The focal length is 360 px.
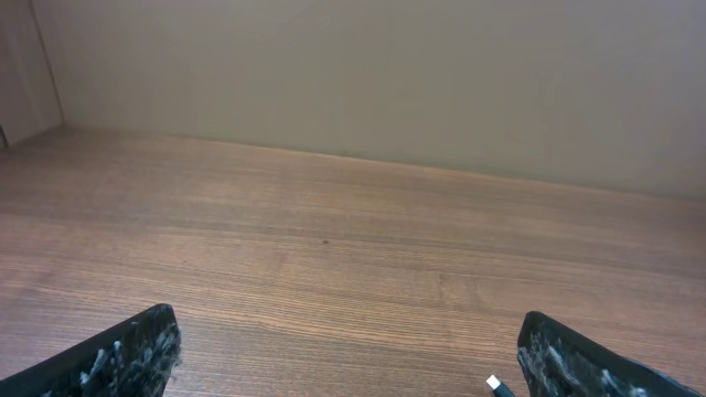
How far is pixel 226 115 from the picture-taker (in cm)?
61.3

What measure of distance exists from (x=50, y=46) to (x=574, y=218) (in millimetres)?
858

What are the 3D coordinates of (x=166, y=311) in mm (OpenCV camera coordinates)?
(-47, 28, 90)

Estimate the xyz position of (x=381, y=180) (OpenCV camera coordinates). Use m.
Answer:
(0.043, -0.030, 0.564)

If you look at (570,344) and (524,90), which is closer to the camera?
(570,344)

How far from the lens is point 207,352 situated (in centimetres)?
27.2

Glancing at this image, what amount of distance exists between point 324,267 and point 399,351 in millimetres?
117

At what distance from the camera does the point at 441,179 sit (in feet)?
1.927

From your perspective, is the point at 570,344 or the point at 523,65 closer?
the point at 570,344

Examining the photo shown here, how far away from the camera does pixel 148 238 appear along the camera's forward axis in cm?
38.1

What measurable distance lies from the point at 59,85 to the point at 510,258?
75.5cm

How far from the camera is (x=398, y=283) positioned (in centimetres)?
36.1

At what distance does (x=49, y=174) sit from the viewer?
1.546 ft

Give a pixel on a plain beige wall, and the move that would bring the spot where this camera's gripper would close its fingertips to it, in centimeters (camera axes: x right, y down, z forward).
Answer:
(375, 76), offset (3.5, -22.9, 47.4)

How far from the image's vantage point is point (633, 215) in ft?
1.807

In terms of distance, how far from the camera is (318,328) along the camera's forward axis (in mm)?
304

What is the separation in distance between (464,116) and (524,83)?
0.101 meters

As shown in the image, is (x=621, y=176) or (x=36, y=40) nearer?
(x=36, y=40)
